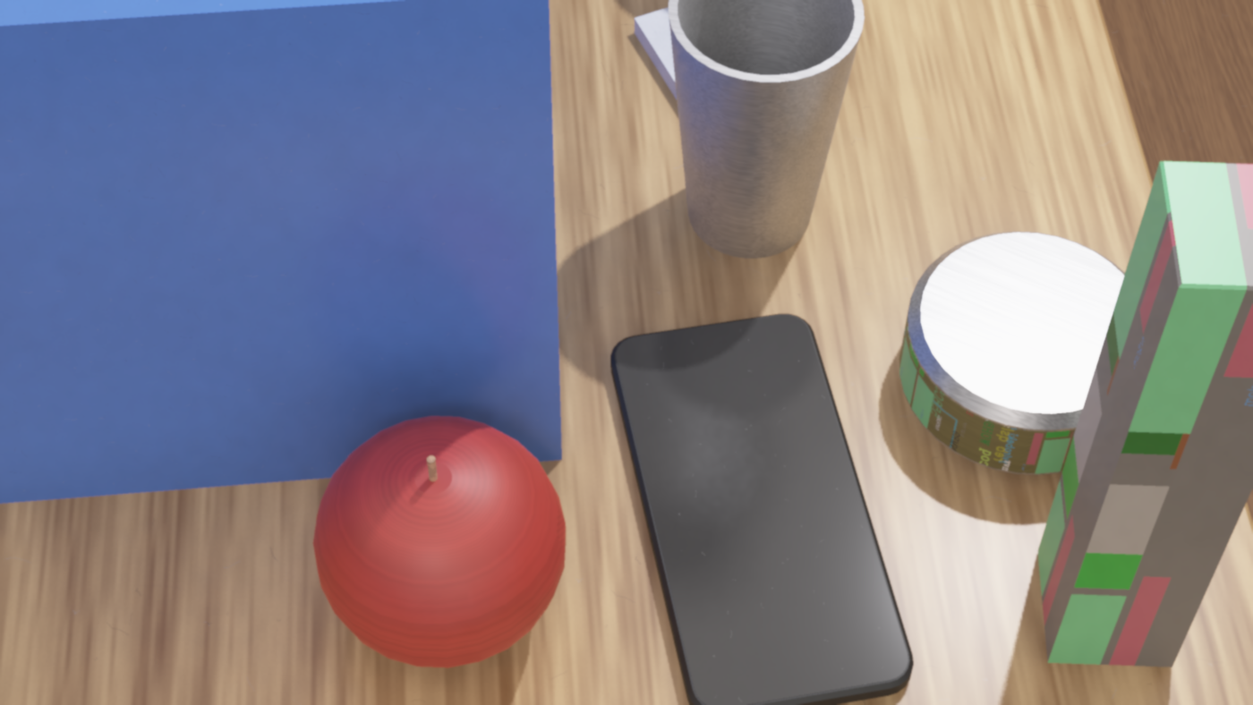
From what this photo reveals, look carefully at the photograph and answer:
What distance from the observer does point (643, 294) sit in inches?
30.54

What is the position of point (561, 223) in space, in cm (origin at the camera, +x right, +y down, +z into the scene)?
(-2.4, -4.8, 79.5)

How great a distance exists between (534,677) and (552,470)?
0.260 feet

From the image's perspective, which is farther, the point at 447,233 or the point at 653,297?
the point at 653,297

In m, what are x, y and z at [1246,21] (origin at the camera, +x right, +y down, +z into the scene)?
(0.595, -0.318, 2.052)

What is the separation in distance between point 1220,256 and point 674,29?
23.5cm

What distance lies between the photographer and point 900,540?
0.71 m

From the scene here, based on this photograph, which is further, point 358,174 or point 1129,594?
point 1129,594

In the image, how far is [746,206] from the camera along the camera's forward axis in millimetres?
758

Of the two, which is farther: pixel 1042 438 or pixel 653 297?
pixel 653 297

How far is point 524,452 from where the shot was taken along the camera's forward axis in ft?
2.18

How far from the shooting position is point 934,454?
735mm

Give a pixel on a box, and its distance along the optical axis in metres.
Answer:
[1159, 431], 0.581 metres

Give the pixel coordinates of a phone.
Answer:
(757, 517)

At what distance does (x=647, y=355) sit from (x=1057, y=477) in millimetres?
147

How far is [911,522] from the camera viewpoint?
2.359ft

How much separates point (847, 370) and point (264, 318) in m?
0.21

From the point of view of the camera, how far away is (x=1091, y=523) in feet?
2.05

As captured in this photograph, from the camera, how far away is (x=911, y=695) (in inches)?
26.79
